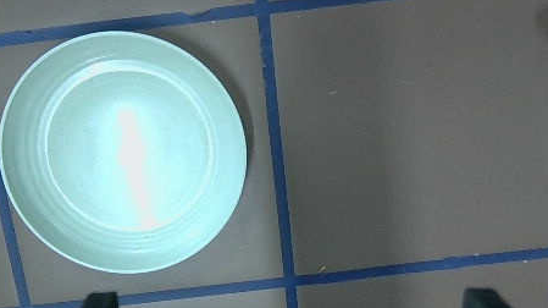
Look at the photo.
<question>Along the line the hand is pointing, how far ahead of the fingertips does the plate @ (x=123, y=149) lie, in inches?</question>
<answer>12.4</answer>
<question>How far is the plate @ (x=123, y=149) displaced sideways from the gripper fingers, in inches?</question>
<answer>4.8 to the left</answer>
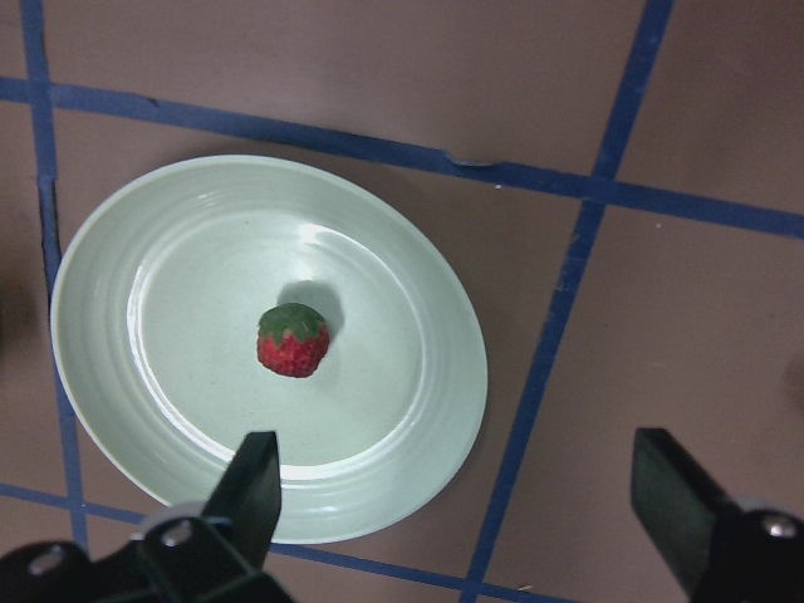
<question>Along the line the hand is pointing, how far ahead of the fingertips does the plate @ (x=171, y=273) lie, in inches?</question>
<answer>4.4</answer>
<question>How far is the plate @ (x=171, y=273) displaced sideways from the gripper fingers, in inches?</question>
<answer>4.8 to the left</answer>
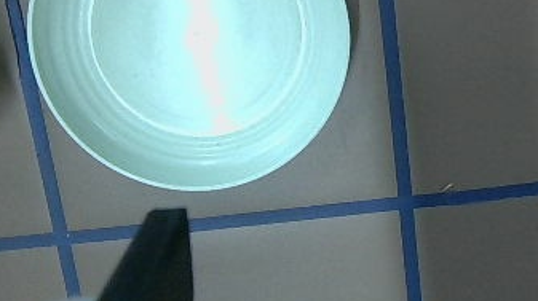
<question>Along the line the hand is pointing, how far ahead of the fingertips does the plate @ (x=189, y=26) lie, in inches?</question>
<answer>12.5</answer>
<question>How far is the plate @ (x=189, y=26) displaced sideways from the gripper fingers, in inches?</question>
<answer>5.0 to the left</answer>
